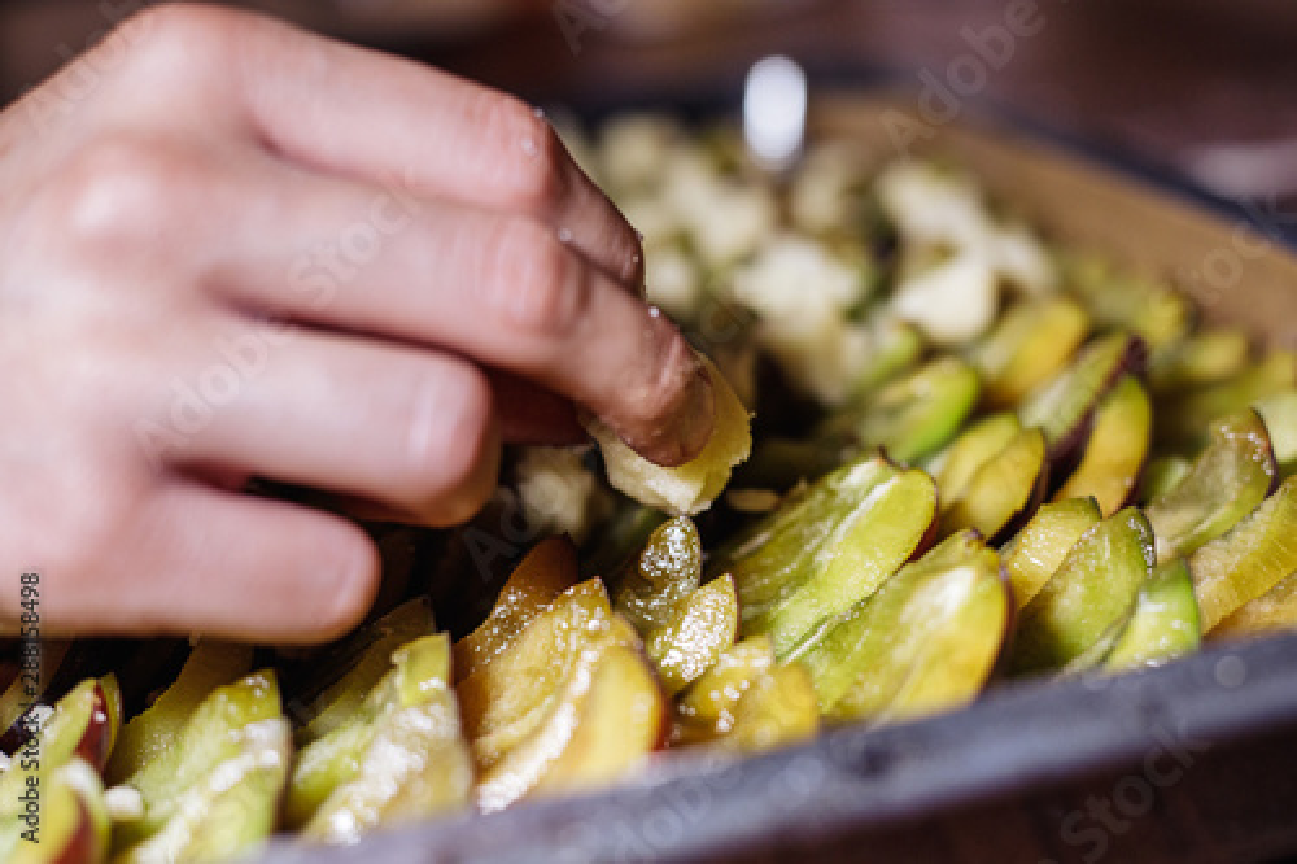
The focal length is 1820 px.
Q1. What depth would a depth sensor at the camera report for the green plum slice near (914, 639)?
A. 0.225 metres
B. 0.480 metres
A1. A.

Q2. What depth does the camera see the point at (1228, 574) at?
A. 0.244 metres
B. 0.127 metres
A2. A.

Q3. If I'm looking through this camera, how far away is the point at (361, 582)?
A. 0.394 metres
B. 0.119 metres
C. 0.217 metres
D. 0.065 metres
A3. C.

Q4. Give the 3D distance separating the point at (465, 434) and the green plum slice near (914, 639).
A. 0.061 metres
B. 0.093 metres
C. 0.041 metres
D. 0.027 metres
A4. A.

